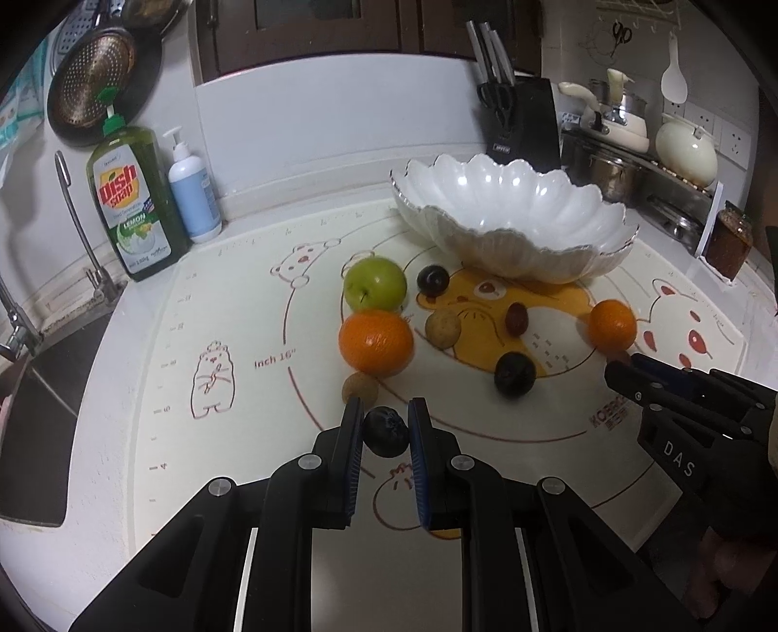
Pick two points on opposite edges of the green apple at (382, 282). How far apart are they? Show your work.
Physical size ≈ 4.7 cm
Opposite edges: (343, 283), (406, 282)
Size in pixels = sqrt((406 - 343)^2 + (283 - 282)^2) = 63 px
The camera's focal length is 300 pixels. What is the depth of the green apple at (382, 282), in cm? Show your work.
Distance = focal length * physical size / size in pixels = 300 * 4.7 / 63 = 22.4 cm
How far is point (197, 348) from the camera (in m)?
0.227
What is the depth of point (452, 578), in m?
0.107
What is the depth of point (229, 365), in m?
0.213
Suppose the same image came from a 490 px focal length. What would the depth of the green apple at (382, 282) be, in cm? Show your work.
Distance = focal length * physical size / size in pixels = 490 * 4.7 / 63 = 36.6 cm
